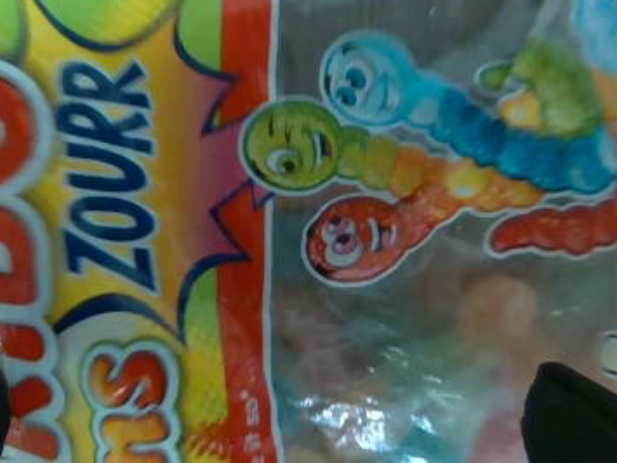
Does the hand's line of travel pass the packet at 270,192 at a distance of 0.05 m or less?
Yes
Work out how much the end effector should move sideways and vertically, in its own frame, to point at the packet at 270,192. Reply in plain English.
The alignment correction needed for the packet at 270,192 in the gripper's own frame is 0.003 m right and 0.029 m up.
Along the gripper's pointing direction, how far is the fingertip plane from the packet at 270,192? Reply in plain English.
The approach-axis offset between the TCP and the packet at 270,192 is 0.017 m.
